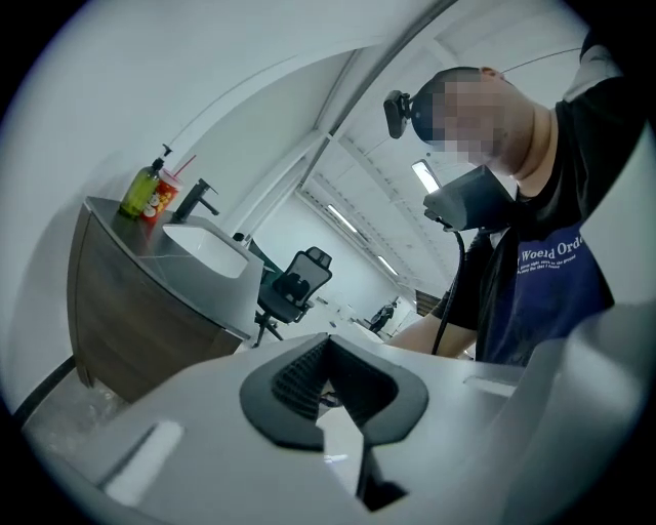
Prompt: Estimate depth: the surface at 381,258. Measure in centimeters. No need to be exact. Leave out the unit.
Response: 468

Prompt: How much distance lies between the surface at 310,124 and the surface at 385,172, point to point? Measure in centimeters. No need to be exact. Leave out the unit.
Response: 140

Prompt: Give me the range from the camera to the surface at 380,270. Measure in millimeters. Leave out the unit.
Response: 4911

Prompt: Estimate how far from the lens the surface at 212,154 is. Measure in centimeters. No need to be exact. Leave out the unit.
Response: 67

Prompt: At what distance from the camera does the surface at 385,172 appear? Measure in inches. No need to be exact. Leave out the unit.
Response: 90

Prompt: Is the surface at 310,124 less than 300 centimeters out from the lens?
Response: Yes

